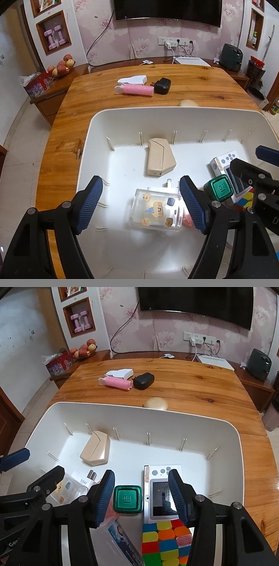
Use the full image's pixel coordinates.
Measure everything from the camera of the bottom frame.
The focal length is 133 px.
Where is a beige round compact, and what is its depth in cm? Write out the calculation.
Pixel: (157, 403)
Endpoints: (145, 401), (168, 405)
Apparent size = √((168 - 145)² + (405 - 401)²) = 23 px
Actual size ≈ 4.9 cm
Depth = focal length · actual size / apparent size = 133 · 4.9 / 23 = 28.3 cm
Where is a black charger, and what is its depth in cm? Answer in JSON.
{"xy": [143, 381], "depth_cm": 31.4}
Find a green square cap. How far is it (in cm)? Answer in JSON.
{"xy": [128, 499], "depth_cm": 15.3}
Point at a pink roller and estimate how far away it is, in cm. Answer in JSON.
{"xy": [116, 383], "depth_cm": 32.8}
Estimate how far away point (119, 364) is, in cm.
42.9
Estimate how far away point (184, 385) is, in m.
0.331
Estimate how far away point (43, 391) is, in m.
1.675
